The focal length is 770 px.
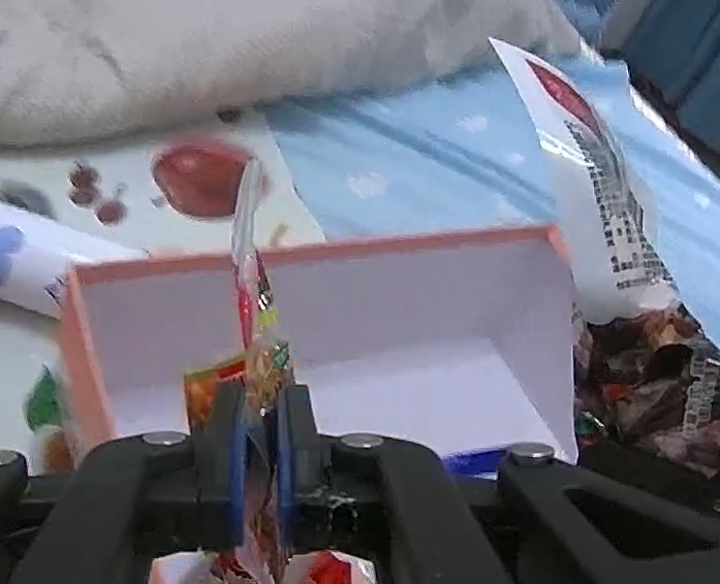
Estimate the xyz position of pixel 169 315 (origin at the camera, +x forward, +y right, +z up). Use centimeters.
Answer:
(42.1, -10.5, -1.3)

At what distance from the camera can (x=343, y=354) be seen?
532mm

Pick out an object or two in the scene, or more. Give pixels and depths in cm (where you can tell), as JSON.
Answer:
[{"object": "pink-rimmed box", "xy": [327, 319], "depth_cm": 49.2}, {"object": "thin red snack packet", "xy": [255, 339]}, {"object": "bed", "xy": [472, 154], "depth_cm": 76.2}]

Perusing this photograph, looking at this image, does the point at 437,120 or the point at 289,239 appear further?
the point at 437,120

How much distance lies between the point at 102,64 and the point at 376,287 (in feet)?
0.94

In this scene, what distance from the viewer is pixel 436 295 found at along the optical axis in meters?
0.53

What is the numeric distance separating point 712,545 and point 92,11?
2.065ft

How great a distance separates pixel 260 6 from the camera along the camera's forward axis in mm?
642

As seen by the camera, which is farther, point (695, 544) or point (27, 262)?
point (27, 262)

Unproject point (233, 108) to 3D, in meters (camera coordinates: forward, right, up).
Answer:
(0.676, -0.112, 0.165)

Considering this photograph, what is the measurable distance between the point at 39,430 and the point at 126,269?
121 mm

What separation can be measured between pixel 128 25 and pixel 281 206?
7.82 inches

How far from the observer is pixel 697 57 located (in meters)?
2.27

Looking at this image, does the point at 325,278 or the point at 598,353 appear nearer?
the point at 598,353

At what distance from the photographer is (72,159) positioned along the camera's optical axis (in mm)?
567

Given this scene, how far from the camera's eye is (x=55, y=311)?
1.456 feet

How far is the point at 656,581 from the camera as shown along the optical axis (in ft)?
0.23

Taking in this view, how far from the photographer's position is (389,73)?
2.488 feet
